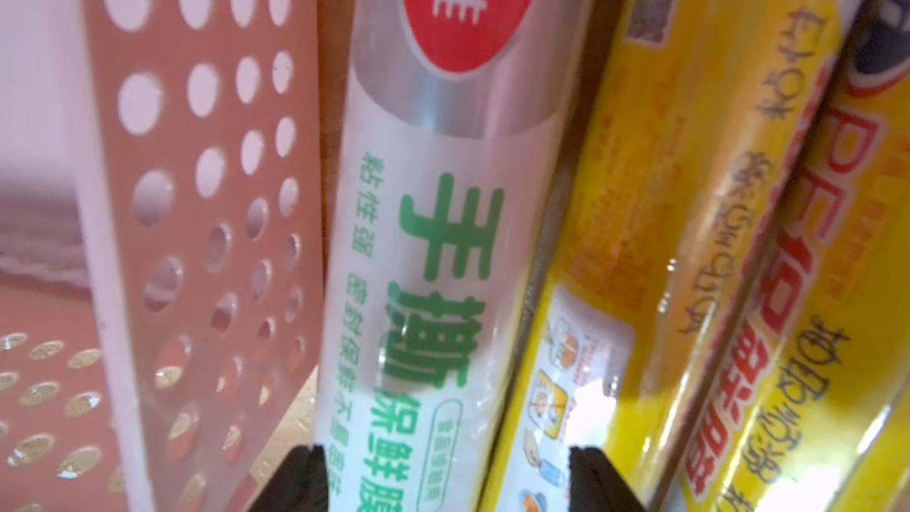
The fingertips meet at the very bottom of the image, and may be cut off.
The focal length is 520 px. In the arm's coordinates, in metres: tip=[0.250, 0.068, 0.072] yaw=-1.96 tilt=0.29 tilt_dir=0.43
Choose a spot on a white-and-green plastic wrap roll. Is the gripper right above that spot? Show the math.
White-and-green plastic wrap roll: at (439, 231)
Spot straight below the gripper: (482, 405)
Gap right in the picture ≈ -0.008 m
Gap up in the picture ≈ 0.040 m
Picture right, in the arm's axes = (cos(yaw), sin(yaw)) = (cos(-1.96), sin(-1.96)) = (-0.379, -0.925)
Picture up, in the arm's axes = (-sin(yaw), cos(yaw)) = (0.925, -0.379)
Move = gap right × picture right + gap up × picture up = -0.008 × (-0.379, -0.925) + 0.040 × (0.925, -0.379) = (0.040, -0.008) m
Goal = tip + move = (0.250, 0.068) + (0.040, -0.008) = (0.290, 0.060) m
Distance to move = √(0.040² + (-0.008)²) = 0.041 m
Lined up (within 0.02 m)? 0.041 ≥ 0.02, so no
